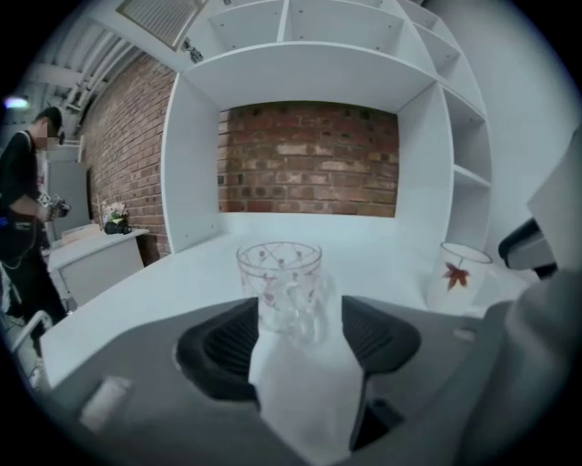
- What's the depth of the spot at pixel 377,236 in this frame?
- Somewhere near 49.0 cm.
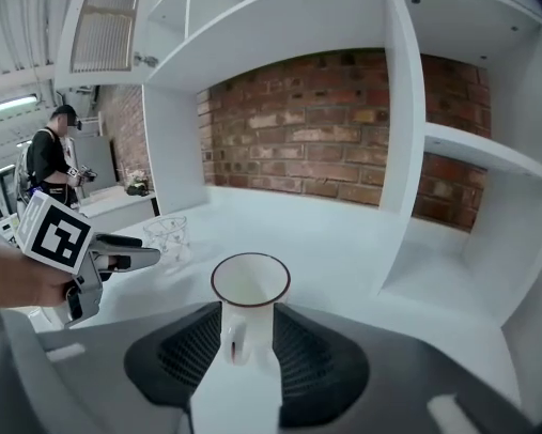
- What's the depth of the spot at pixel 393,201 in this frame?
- Somewhere near 27.6 cm.
